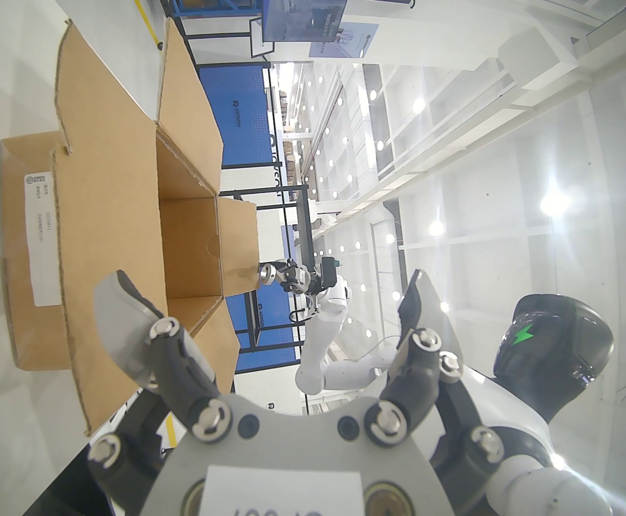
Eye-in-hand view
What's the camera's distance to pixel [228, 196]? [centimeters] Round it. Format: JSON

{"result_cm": 114}

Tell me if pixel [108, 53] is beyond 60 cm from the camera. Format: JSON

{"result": true}

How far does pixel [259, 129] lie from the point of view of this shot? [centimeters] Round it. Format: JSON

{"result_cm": 321}

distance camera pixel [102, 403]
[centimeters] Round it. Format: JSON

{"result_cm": 12}

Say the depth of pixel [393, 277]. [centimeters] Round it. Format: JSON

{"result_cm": 541}

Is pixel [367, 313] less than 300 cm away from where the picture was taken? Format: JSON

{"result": false}

